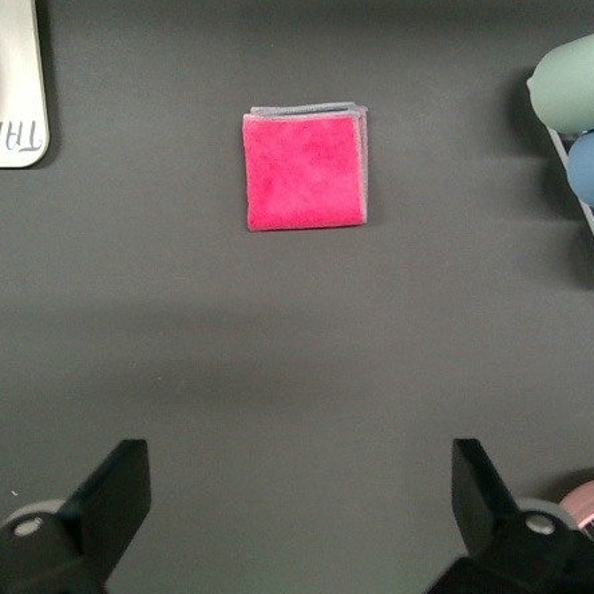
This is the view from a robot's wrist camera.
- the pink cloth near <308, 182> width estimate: 11.7 centimeters
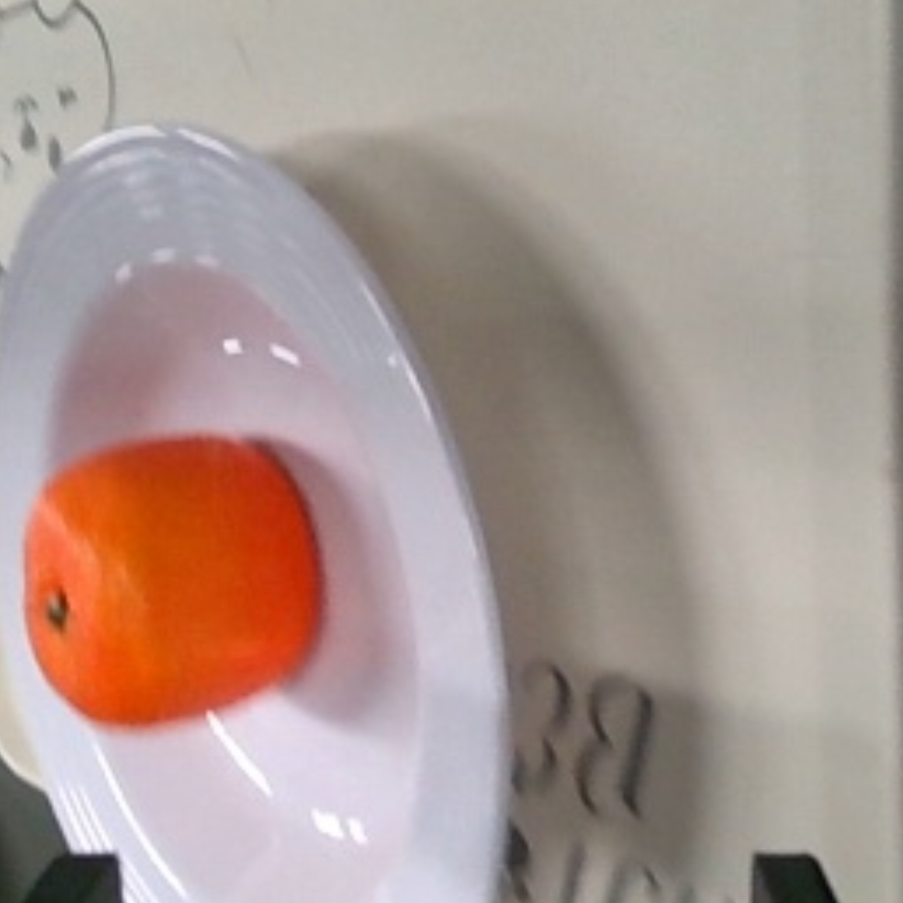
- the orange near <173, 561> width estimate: 6.8 centimeters
